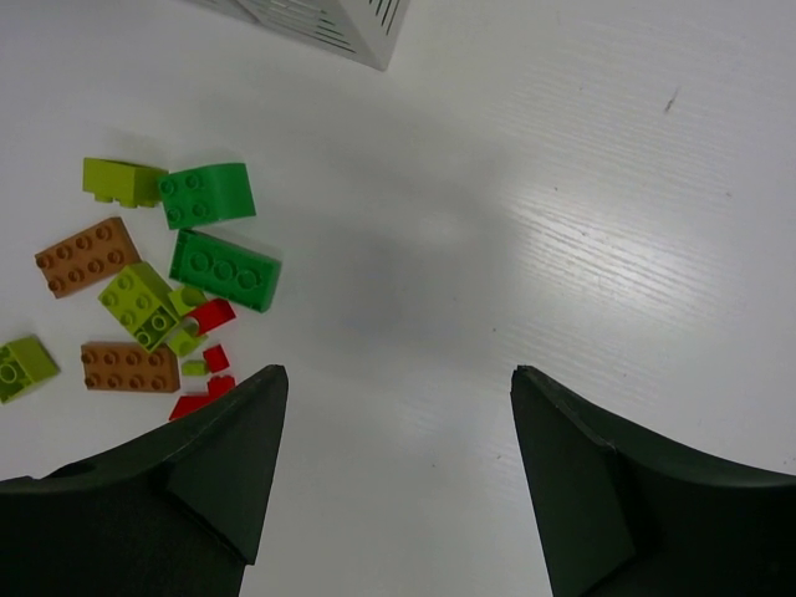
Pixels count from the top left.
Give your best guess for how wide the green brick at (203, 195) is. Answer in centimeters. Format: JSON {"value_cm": 3.1}
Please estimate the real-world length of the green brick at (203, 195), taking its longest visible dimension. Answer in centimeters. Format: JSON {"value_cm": 5.0}
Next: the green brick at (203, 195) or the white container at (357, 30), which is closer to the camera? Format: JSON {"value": "white container"}
